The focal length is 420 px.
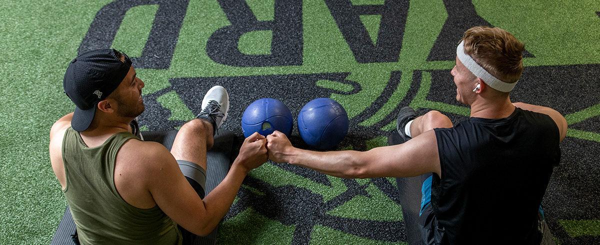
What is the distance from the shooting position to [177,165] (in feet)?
5.43

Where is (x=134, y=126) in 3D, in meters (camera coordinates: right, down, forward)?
(-0.91, 0.02, 2.33)

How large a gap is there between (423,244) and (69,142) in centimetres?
161

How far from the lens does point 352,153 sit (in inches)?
74.6

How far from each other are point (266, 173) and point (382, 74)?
3.97 ft

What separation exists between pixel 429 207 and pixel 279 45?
1.86 m

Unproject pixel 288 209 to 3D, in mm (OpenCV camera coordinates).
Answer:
(-65, 486, 2363)

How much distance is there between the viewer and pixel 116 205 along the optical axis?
5.16 feet

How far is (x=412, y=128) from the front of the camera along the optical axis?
8.19 feet

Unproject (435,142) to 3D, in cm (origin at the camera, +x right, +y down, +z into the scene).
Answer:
(53, 8, 164)

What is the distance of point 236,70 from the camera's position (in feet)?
10.4

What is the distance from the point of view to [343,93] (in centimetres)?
302

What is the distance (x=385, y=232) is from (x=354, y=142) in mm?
653

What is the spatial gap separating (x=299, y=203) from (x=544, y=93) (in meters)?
1.98

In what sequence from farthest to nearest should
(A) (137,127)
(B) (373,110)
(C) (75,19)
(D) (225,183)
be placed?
1. (C) (75,19)
2. (B) (373,110)
3. (A) (137,127)
4. (D) (225,183)

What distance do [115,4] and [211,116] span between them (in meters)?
1.91

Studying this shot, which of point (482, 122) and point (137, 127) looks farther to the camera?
point (137, 127)

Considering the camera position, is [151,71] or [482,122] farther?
[151,71]

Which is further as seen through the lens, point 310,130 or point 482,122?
point 310,130

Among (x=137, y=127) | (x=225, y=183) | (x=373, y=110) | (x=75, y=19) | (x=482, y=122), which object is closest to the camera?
(x=482, y=122)

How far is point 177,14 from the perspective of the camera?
3.69 meters

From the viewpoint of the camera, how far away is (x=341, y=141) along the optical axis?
8.91 feet

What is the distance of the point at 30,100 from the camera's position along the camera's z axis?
2.99 meters
